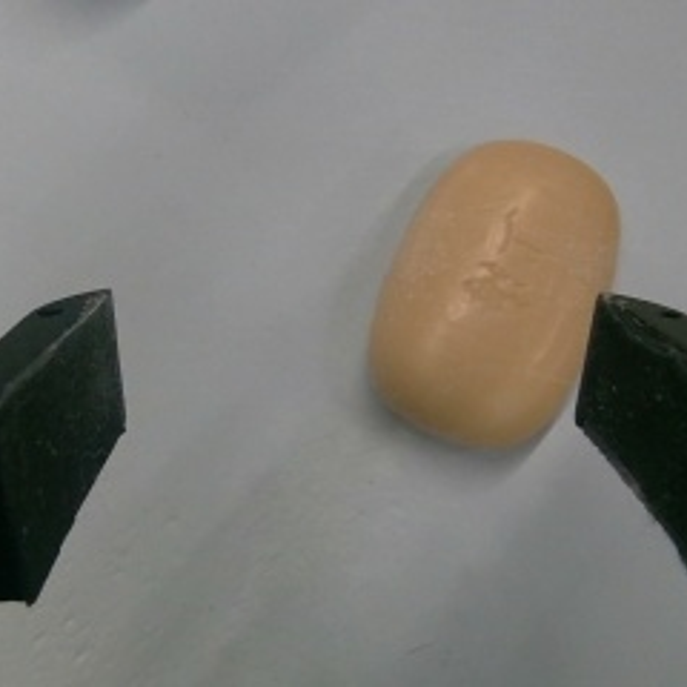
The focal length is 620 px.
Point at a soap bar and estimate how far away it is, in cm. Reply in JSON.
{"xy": [502, 264], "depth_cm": 16.4}
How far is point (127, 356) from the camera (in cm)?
19.0
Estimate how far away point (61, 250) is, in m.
0.201
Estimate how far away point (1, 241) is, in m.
0.203
